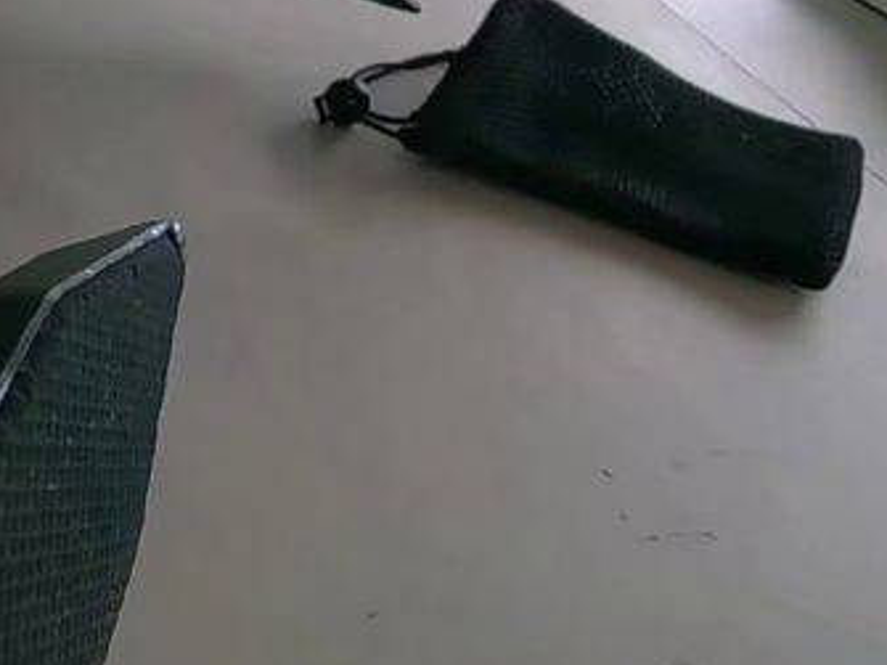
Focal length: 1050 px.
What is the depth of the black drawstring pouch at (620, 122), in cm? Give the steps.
True size ≈ 16.7 cm
Endpoints: (433, 56), (855, 206)
Size in pixels = √((855 − 433)² + (206 − 56)²) = 448 px
Distance from the camera = focal length × true size / size in pixels = 1050 × 16.7 / 448 = 39.1 cm
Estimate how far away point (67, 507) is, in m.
0.072
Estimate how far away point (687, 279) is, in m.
0.328
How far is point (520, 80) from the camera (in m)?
0.371
